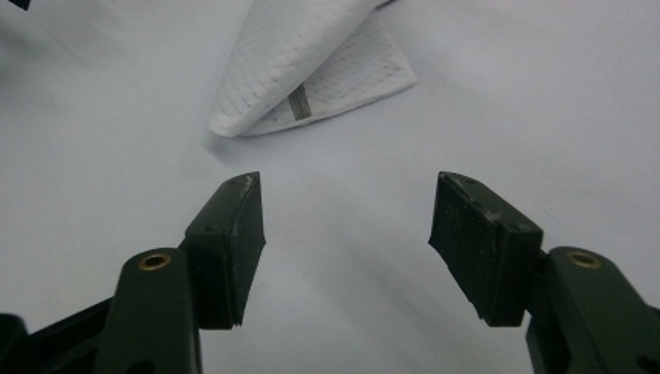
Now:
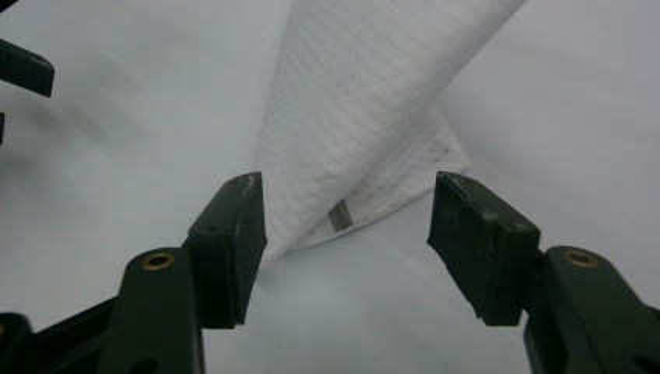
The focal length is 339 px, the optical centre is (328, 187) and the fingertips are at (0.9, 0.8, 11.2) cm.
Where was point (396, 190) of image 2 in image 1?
[352, 94]
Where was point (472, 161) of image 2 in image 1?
[419, 77]
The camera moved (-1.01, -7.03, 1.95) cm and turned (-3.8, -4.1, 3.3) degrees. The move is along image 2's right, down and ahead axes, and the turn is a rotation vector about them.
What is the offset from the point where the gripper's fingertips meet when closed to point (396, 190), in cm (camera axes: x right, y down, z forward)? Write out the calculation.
In image 1: (352, 94)
Lens distortion: small
With the camera's turn undone = (352, 94) rotated by (3.8, 4.1, -3.3) degrees = (371, 67)
Parallax in y = 67 − 190 = -123 px
Pixels from centre = 67 − 187 = -120 px
Depth = (focal length × move down − pixels from centre × move ahead) ÷ parallax = (339 × (-7.03) − (-120) × 1.95) ÷ (-123) = (-2383.17 − (-234)) ÷ (-123) = -2149.17 ÷ (-123) = 17.5 cm
Right of the camera = (x − centre x) × depth ÷ focal length = (396 − 328) × 17.5 ÷ 339 = 3.5 cm
Down from the camera = (y − centre y) × depth ÷ focal length = (190 − 187) × 17.5 ÷ 339 = 0.2 cm
Offset = (right, down, depth) − fingertips = (3.5, 0.2, 17.5) − (0.9, 0.8, 11.2) = (2.6, -0.6, 6.3) cm
Between the fingers? no
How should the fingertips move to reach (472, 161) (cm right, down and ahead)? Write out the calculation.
In image 1: (419, 77)
Lens distortion: small
With the camera's turn undone = (419, 77) rotated by (3.8, 4.1, -3.3) degrees = (441, 43)
Parallax in y = 43 − 161 = -118 px
Pixels from centre = 43 − 187 = -144 px
Depth = (focal length × move down − pixels from centre × move ahead) ÷ parallax = (339 × (-7.03) − (-144) × 1.95) ÷ (-118) = (-2383.17 − (-280.8)) ÷ (-118) = -2102.37 ÷ (-118) = 17.8 cm
Right of the camera = (x − centre x) × depth ÷ focal length = (472 − 328) × 17.8 ÷ 339 = 7.6 cm
Down from the camera = (y − centre y) × depth ÷ focal length = (161 − 187) × 17.8 ÷ 339 = -1.4 cm
Offset = (right, down, depth) − fingertips = (7.6, -1.4, 17.8) − (0.9, 0.8, 11.2) = (6.7, -2.2, 6.6) cm
Between the fingers? no
